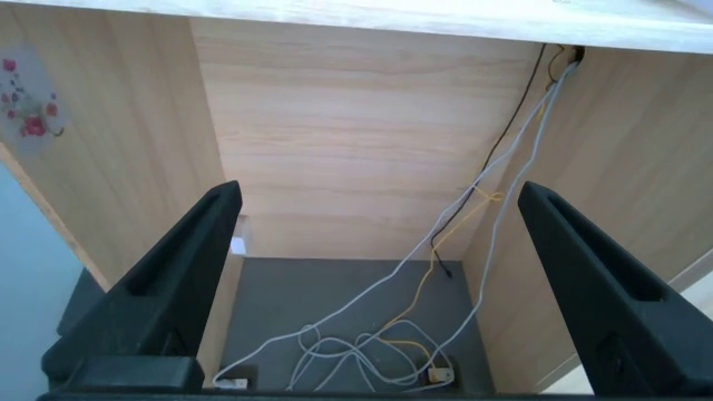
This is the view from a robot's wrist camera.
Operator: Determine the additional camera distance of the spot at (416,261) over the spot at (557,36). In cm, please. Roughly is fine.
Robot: 94
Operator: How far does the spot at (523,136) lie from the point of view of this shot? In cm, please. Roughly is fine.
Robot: 83
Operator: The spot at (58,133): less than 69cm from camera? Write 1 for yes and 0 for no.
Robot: 1
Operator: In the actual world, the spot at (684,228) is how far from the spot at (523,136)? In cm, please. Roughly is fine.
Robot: 40
